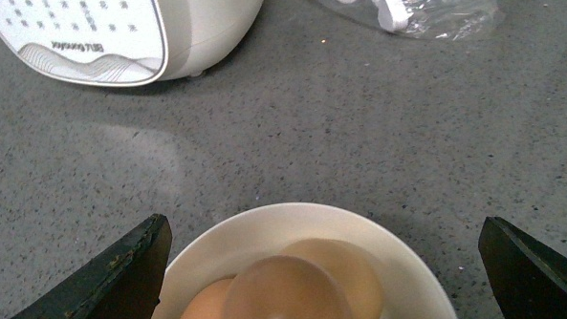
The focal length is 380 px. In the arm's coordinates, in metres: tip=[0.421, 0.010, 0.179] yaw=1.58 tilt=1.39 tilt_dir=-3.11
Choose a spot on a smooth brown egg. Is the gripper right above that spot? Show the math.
Smooth brown egg: pixel (286, 313)
Where the gripper would land: (320, 265)
Offset right in the picture ≈ -0.010 m
Offset up in the picture ≈ -0.015 m
Picture right, in the arm's axes = (cos(yaw), sin(yaw)) = (cos(1.58), sin(1.58)) = (-0.009, 1.000)
Picture up, in the arm's axes = (-sin(yaw), cos(yaw)) = (-1.000, -0.009)
Move = offset right × picture right + offset up × picture up = -0.010 × (-0.009, 1.000) + (-0.015) × (-1.000, -0.009) = (0.015, -0.010) m
Target = tip + move = (0.421, 0.010) + (0.015, -0.010) = (0.436, 0.000) m
Distance to move = √(0.015² + (-0.010)²) = 0.018 m
Lined up (within 0.02 m)? 0.018 < 0.02, so yes
